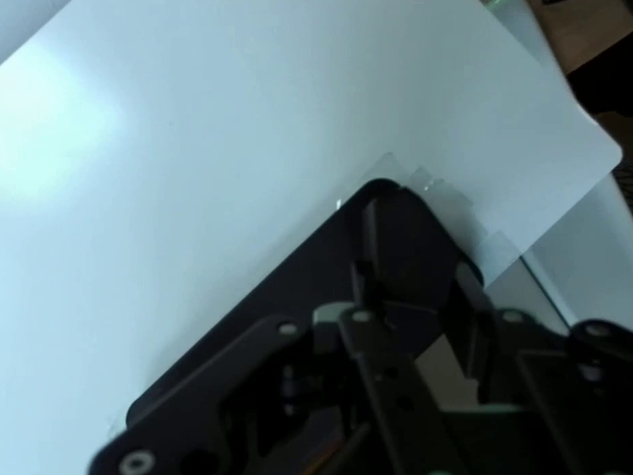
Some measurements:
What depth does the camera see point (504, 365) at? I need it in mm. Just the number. 115
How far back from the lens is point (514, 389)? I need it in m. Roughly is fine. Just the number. 0.11
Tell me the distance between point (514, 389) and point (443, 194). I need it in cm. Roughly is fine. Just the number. 13
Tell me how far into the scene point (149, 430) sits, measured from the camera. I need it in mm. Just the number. 87
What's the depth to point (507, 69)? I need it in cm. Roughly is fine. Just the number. 22
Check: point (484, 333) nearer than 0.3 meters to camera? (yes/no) yes
